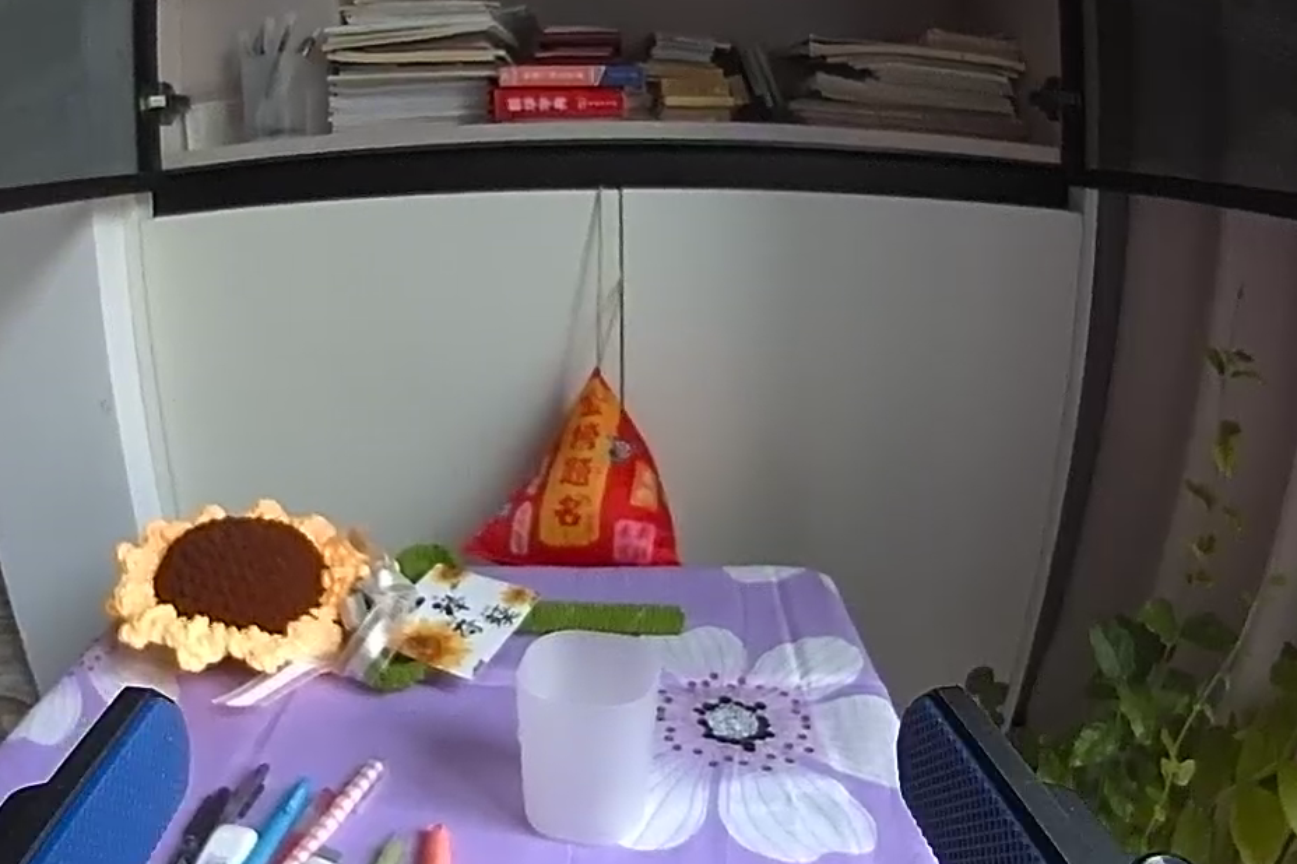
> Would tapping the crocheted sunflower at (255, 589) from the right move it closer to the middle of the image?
no
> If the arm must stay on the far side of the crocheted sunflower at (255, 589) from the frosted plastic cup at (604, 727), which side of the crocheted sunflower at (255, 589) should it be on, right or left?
left
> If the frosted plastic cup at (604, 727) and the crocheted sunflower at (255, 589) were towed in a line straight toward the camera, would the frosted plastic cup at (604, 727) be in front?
yes
